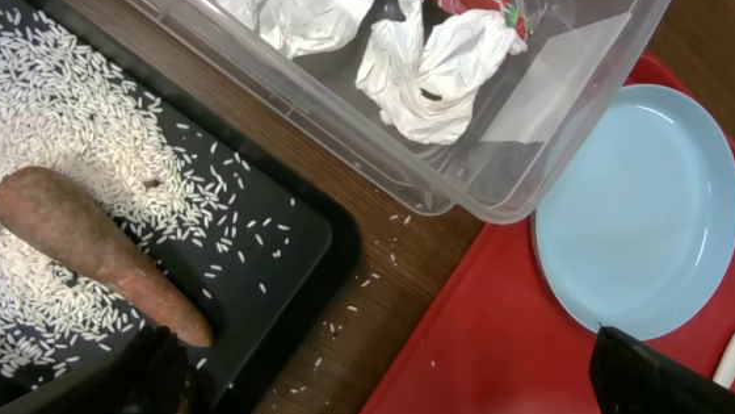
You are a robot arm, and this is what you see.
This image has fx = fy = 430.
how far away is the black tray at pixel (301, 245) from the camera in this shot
~26.4 cm.
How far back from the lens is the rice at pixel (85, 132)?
~23.4 cm.
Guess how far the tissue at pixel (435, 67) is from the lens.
~25.7 cm.
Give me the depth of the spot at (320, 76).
~25.5 cm.
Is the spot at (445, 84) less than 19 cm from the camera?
No.
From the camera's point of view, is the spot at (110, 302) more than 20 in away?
No.
